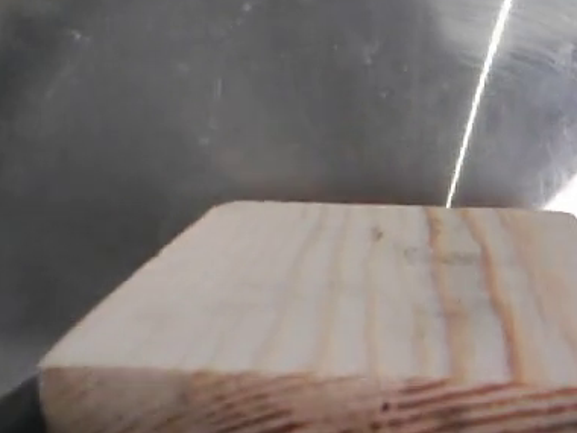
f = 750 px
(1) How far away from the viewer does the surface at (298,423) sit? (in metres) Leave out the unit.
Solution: 0.083
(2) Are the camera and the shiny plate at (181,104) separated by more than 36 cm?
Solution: no
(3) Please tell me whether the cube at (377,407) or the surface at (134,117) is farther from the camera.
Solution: surface at (134,117)
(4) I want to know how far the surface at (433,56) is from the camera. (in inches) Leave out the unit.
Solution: 6.6
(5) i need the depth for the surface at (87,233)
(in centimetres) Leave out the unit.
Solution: 18.0
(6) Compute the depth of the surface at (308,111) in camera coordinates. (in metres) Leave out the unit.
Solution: 0.173
